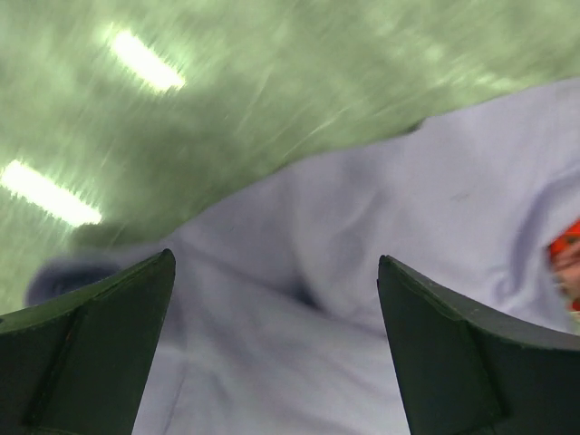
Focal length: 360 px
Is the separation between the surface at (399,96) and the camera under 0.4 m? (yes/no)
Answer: Yes
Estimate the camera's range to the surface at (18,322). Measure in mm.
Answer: About 76 mm
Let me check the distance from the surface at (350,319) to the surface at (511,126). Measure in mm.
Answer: About 141 mm
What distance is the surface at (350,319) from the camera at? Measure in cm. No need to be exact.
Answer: About 20 cm
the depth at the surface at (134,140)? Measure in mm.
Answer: About 146 mm
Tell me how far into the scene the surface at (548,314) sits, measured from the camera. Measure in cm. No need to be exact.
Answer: About 22 cm
